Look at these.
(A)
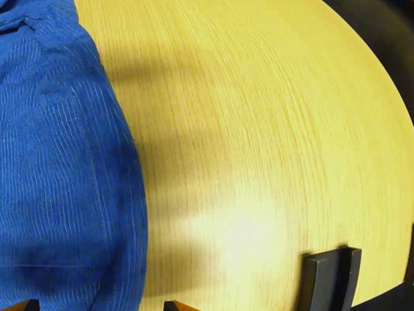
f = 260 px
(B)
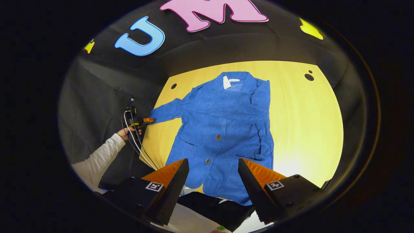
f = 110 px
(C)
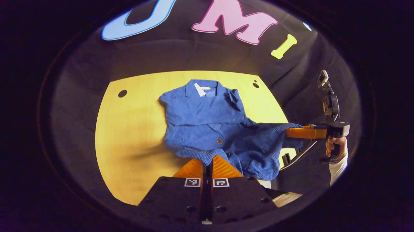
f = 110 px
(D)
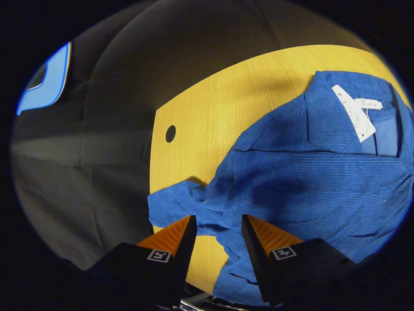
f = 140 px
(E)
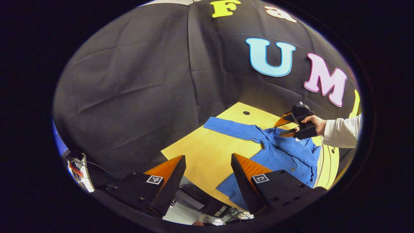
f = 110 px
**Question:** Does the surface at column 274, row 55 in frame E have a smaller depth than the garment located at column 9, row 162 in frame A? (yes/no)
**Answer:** No.

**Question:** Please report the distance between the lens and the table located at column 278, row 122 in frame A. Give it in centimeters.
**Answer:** 22.0 cm.

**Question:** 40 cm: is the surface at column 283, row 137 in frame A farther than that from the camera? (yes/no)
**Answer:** No.

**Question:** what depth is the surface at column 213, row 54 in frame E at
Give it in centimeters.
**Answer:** 61.4 cm.

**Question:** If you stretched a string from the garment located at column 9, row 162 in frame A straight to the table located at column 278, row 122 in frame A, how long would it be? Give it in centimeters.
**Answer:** 23.0 cm.

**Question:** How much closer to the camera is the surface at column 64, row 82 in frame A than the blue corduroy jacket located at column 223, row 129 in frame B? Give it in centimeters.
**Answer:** 22.2 cm.

